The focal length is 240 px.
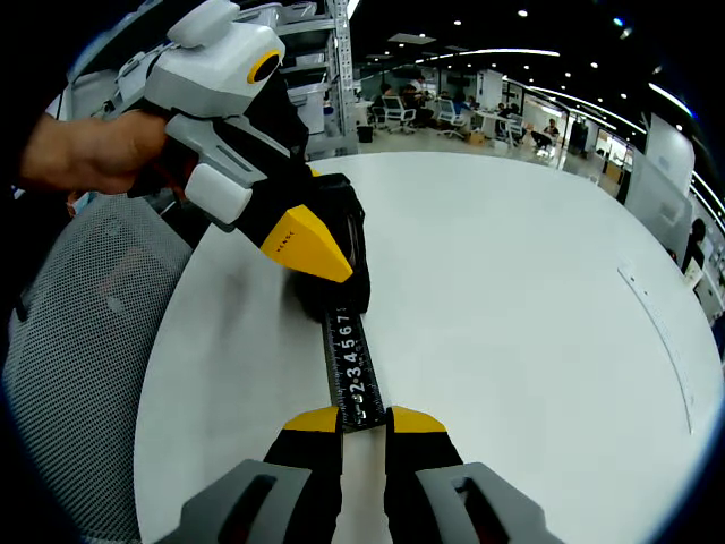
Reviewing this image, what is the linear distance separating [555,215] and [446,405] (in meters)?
0.37

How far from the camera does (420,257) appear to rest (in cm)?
21.7

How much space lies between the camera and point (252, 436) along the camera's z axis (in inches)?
4.45

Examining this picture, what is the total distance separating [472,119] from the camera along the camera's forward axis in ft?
10.57

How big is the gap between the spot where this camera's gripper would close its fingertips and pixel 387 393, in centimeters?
1.3

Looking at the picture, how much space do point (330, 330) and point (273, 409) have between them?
0.06m

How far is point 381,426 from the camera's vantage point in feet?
0.39

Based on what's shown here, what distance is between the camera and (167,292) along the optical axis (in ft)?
0.71

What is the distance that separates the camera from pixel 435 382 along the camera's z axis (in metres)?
0.14

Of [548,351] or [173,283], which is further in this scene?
[173,283]

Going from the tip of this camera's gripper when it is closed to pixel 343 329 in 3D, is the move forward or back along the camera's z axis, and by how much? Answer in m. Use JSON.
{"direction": "forward", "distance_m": 0.025}

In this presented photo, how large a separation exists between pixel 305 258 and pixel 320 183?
5.8 centimetres

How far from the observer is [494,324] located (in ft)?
0.53

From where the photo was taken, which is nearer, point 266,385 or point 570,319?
point 266,385

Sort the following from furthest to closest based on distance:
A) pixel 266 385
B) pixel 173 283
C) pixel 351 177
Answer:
pixel 351 177
pixel 173 283
pixel 266 385

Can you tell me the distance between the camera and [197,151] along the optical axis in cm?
8.5

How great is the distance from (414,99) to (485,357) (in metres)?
5.04

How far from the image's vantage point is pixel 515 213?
0.28 meters

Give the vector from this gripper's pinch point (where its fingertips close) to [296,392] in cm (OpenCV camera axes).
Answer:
(-4.7, 0.2, 1.0)

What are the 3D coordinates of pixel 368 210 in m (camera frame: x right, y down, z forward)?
(0.005, -0.096, 0.281)

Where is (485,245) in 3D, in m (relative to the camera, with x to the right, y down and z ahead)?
(0.128, -0.046, 0.229)

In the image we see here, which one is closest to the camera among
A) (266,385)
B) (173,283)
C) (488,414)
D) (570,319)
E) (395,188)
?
(488,414)

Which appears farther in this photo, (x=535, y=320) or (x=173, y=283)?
(x=173, y=283)

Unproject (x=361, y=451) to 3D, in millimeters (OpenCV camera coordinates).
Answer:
(-2, 89, 110)

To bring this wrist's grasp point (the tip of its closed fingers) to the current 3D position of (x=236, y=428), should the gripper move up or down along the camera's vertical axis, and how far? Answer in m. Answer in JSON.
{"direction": "down", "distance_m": 0.025}

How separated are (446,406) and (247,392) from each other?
0.413ft

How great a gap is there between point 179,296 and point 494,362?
0.962ft
